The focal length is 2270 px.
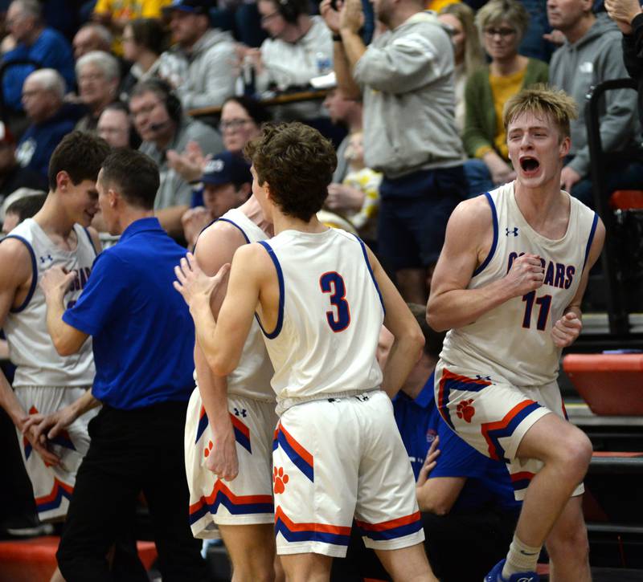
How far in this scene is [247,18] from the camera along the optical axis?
20.9m

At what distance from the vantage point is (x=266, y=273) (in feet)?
24.7

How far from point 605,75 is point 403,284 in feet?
5.90

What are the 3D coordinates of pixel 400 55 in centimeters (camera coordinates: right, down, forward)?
(47, -140, 1348)

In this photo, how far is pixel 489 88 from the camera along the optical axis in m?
14.6

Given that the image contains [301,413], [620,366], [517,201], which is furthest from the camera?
[620,366]

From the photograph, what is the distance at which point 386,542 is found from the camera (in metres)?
7.61

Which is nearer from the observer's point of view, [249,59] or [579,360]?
[579,360]

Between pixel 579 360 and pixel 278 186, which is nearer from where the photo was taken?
pixel 278 186

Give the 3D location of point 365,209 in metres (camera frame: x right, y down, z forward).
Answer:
(0.29, -0.54, 14.95)

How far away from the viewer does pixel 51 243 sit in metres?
11.0

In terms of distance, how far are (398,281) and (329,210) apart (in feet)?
5.62

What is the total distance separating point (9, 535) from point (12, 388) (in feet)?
8.94

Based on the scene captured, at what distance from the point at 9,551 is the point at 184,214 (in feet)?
9.58

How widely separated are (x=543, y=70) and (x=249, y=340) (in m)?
6.89

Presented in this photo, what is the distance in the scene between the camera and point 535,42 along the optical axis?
16.2 metres

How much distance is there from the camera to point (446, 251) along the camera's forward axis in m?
8.84

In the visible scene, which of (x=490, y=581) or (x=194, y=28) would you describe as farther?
(x=194, y=28)

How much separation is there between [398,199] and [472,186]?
1.52ft

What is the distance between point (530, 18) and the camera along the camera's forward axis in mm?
16312

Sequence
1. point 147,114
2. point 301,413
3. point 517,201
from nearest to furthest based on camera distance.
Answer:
point 301,413 → point 517,201 → point 147,114

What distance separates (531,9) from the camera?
16.4 meters

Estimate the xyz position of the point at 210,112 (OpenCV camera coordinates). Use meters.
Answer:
(-0.88, -1.40, 17.83)
